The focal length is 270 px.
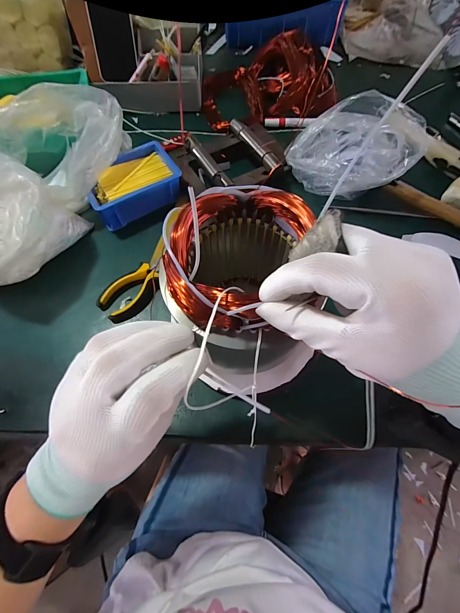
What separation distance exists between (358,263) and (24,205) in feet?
1.277

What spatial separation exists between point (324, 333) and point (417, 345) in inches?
1.79

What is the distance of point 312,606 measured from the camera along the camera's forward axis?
0.292 m

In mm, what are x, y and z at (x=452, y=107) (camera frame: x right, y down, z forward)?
(544, -488, 664)

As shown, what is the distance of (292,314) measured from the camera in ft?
0.551

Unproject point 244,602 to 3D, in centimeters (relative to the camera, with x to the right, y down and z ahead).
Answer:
(1.4, 29.0, 26.5)

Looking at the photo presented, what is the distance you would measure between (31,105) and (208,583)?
0.681 metres

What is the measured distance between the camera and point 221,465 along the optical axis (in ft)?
1.499

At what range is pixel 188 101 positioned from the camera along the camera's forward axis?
555 millimetres

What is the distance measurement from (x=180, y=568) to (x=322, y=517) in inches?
9.88

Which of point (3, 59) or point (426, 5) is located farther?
point (426, 5)

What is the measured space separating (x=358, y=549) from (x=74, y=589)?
1.002m

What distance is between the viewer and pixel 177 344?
163 mm

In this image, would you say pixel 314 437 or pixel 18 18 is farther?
pixel 18 18

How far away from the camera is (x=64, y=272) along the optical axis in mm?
418

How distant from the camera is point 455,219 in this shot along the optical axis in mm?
425

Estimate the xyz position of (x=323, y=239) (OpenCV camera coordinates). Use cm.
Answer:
(5.2, -3.7, 15.2)

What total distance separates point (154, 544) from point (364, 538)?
32.8cm

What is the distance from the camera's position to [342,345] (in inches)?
6.22

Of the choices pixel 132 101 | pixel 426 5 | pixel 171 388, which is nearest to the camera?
pixel 171 388

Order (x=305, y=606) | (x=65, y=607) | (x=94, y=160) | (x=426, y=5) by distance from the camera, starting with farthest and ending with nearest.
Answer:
(x=65, y=607), (x=426, y=5), (x=94, y=160), (x=305, y=606)

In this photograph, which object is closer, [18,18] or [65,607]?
[18,18]

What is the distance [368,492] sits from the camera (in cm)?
48.5
